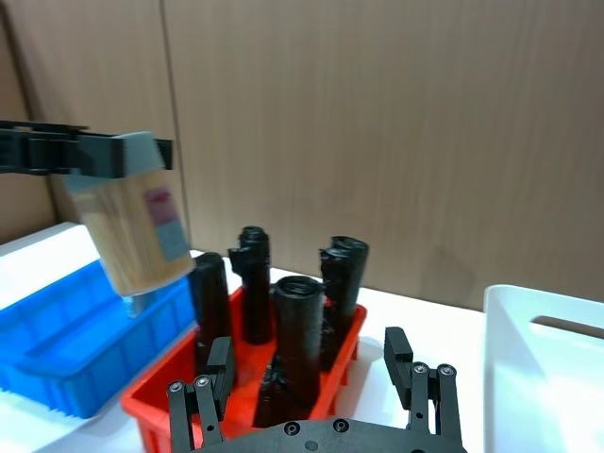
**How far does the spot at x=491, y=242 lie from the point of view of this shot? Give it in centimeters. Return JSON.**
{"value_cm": 54.2}

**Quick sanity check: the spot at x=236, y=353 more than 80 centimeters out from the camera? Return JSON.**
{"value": false}

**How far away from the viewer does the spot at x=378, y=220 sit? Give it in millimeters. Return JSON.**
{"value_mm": 600}

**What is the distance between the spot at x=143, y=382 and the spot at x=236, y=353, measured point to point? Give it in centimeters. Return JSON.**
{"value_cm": 15.4}

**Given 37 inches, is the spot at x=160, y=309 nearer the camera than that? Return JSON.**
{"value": true}

